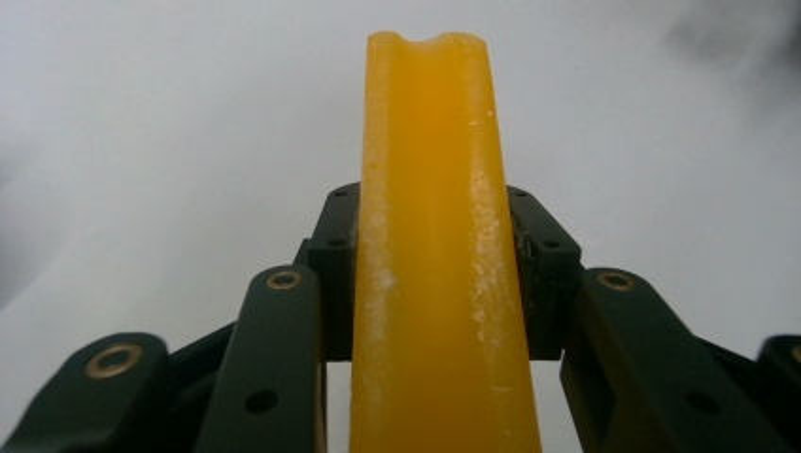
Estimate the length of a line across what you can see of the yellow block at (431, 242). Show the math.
Physical size ≈ 3.2 cm
Edge pixels: (357, 242), (511, 242)
Apparent size = 511 - 357 = 154 px
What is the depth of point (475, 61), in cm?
11.2
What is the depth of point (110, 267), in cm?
19.4
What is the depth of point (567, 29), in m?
0.245
